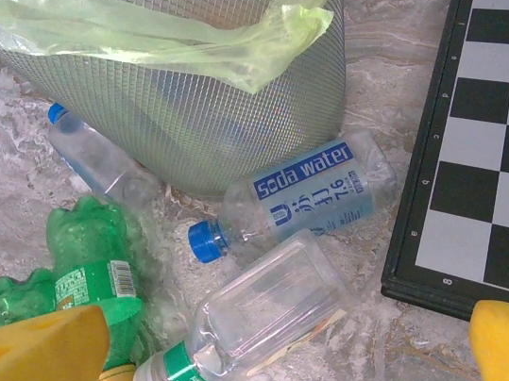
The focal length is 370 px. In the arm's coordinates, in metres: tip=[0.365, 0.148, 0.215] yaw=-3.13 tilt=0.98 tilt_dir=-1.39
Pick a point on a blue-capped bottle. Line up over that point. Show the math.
Blue-capped bottle: at (335, 184)
Going straight down, the gripper lands at: (355, 364)
Gap right in the image ≈ 0.002 m
Gap up in the image ≈ 0.112 m
Image right, in the arm's axes = (cos(yaw), sin(yaw)) = (cos(-3.13), sin(-3.13)) = (-1.000, -0.012)
Image up, in the arm's axes = (-sin(yaw), cos(yaw)) = (0.012, -1.000)
Move = gap right × image right + gap up × image up = 0.002 × (-1.000, -0.012) + 0.112 × (0.012, -1.000) = (-0.001, -0.112) m
Target = tip + move = (0.365, 0.148) + (-0.001, -0.112) = (0.364, 0.036) m
Length of the move = √((-0.001)² + (-0.112)²) = 0.112 m
Lined up before moving (within 0.02 m)? 0.112 ≥ 0.02, so no
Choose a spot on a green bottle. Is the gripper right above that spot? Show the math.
Green bottle: at (93, 271)
Going straight down, the gripper lands at: (355, 364)
Gap right in the image ≈ -0.180 m
Gap up in the image ≈ 0.064 m
Image right, in the arm's axes = (cos(yaw), sin(yaw)) = (cos(-3.13), sin(-3.13)) = (-1.000, -0.012)
Image up, in the arm's axes = (-sin(yaw), cos(yaw)) = (0.012, -1.000)
Move = gap right × image right + gap up × image up = -0.180 × (-1.000, -0.012) + 0.064 × (0.012, -1.000) = (0.181, -0.062) m
Target = tip + move = (0.365, 0.148) + (0.181, -0.062) = (0.546, 0.086) m
Length of the move = √(0.181² + (-0.062)²) = 0.191 m
Lined up (within 0.02 m)? 0.191 ≥ 0.02, so no
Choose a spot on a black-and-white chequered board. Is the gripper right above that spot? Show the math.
Black-and-white chequered board: at (490, 226)
Going straight down, the gripper lands at: (355, 364)
Gap right in the image ≈ 0.099 m
Gap up in the image ≈ 0.077 m
Image right, in the arm's axes = (cos(yaw), sin(yaw)) = (cos(-3.13), sin(-3.13)) = (-1.000, -0.012)
Image up, in the arm's axes = (-sin(yaw), cos(yaw)) = (0.012, -1.000)
Move = gap right × image right + gap up × image up = 0.099 × (-1.000, -0.012) + 0.077 × (0.012, -1.000) = (-0.098, -0.078) m
Target = tip + move = (0.365, 0.148) + (-0.098, -0.078) = (0.267, 0.070) m
Length of the move = √((-0.098)² + (-0.078)²) = 0.125 m
Lined up (within 0.02 m)? 0.125 ≥ 0.02, so no
